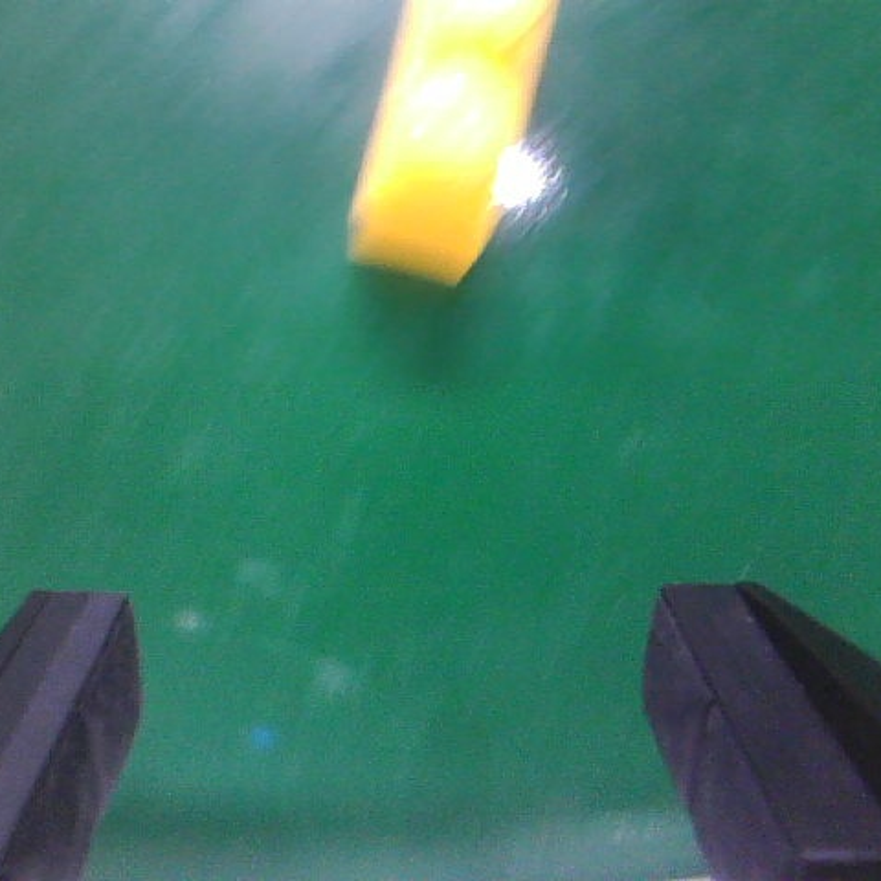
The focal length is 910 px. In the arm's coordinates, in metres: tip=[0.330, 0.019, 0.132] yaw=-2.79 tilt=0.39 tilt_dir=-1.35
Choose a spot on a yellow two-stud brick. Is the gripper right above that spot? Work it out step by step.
Yellow two-stud brick: pixel (468, 55)
Spot straight below the gripper: (363, 526)
Gap right in the image ≈ 0.019 m
Gap up in the image ≈ 0.111 m
Image right, in the arm's axes = (cos(yaw), sin(yaw)) = (cos(-2.79), sin(-2.79)) = (-0.939, -0.344)
Image up, in the arm's axes = (-sin(yaw), cos(yaw)) = (0.344, -0.939)
Move = gap right · image right + gap up · image up = 0.019 · (-0.939, -0.344) + 0.111 · (0.344, -0.939) = (0.020, -0.111) m
Target = tip + move = (0.330, 0.019) + (0.020, -0.111) = (0.350, -0.092) m
Distance to move = √(0.020² + (-0.111)²) = 0.113 m
Lined up (within 0.02 m)? 0.113 ≥ 0.02, so no
